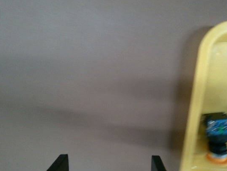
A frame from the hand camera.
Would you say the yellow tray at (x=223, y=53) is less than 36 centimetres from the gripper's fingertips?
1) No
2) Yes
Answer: 2
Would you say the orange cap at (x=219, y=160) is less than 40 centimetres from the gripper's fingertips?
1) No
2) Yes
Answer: 2
